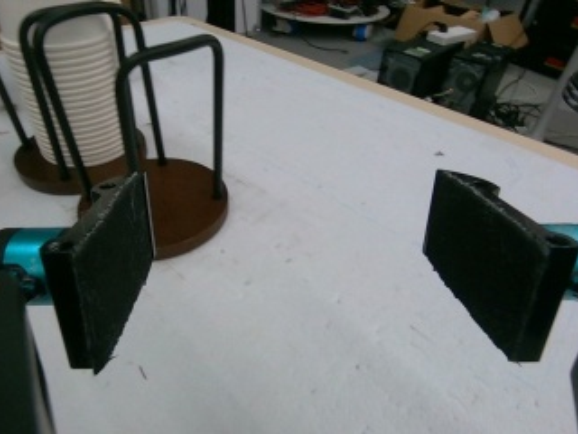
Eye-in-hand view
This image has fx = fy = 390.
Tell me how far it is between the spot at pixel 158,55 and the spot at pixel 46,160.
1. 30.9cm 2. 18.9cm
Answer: 2
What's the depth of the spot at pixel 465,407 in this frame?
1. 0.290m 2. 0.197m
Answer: 2
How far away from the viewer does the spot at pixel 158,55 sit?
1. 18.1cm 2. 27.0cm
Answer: 1
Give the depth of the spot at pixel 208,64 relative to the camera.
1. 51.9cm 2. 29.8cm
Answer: 1
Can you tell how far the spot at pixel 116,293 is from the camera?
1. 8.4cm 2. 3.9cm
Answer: 1
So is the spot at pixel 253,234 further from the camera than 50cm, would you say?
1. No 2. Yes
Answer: 1
